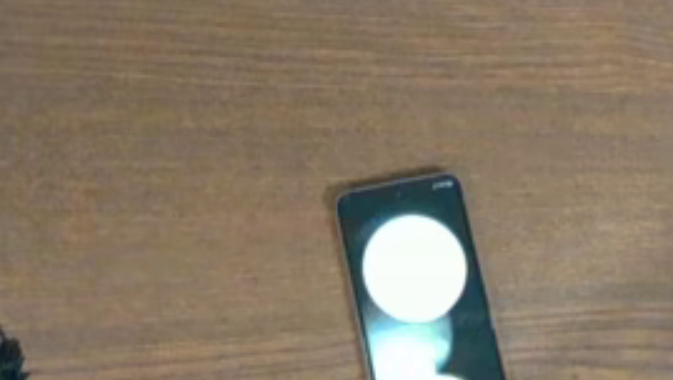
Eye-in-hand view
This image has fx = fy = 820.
Operator: Please tell me the depth of the spot at pixel (x=288, y=288) as seen from the camera.
Robot: 45 centimetres from the camera.
Operator: Distance from camera to the spot at pixel (x=634, y=86): does it exceed 80 centimetres? True or false?
Robot: false
Operator: Give me the depth of the spot at pixel (x=434, y=163).
Robot: 47 centimetres, roughly.
Operator: For this image, determine the depth of the spot at pixel (x=43, y=26).
Robot: It's 46 centimetres away.
Operator: Where along the depth axis is the spot at pixel (x=81, y=181), counting from the camera?
Robot: Around 45 centimetres.
Operator: I want to know how far the spot at pixel (x=376, y=368) is from the camera.
Robot: Looks like 44 centimetres.
